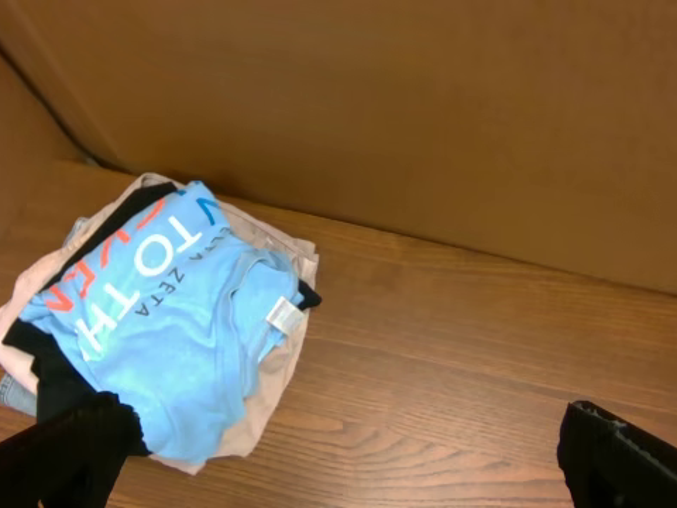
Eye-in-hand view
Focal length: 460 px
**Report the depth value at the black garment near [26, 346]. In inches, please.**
16.6 in.

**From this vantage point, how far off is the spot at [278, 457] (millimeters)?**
485 mm.

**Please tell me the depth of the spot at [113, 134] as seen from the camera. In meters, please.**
0.561 m.

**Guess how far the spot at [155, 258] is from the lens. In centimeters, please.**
44.4 cm.

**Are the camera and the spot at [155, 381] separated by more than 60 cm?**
No.

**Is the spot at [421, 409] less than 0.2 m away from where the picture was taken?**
No.

